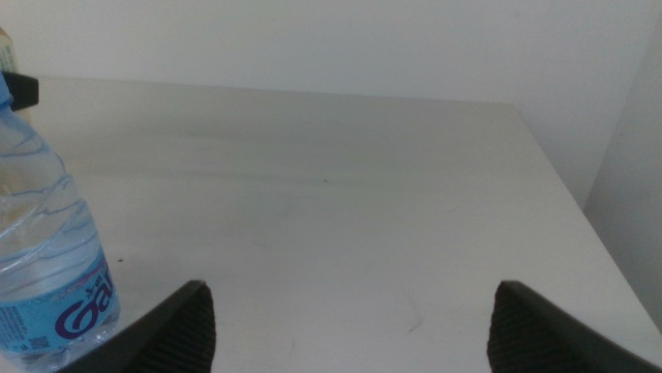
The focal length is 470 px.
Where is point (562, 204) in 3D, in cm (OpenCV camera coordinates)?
(20.9, 1.7, 42.7)

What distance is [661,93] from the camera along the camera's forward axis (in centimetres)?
54.0

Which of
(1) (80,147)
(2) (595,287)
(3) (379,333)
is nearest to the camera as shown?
(3) (379,333)

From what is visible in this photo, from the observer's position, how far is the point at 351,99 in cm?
61.1

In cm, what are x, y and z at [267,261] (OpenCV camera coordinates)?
(-4.7, 5.5, 34.2)

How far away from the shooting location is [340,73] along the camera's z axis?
2.024ft

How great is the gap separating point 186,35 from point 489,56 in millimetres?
388

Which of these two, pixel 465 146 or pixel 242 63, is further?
pixel 242 63

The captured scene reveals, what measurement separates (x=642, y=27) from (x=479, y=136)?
24.7 cm

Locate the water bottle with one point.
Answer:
(47, 260)

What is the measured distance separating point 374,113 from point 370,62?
0.245ft

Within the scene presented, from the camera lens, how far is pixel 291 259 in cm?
34.5

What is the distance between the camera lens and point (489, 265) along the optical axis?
1.147 ft

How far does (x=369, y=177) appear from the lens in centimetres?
44.7

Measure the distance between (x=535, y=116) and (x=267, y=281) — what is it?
472 mm

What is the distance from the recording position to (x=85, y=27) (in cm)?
60.8

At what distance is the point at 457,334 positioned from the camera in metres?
0.292

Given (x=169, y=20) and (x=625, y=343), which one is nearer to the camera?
(x=625, y=343)
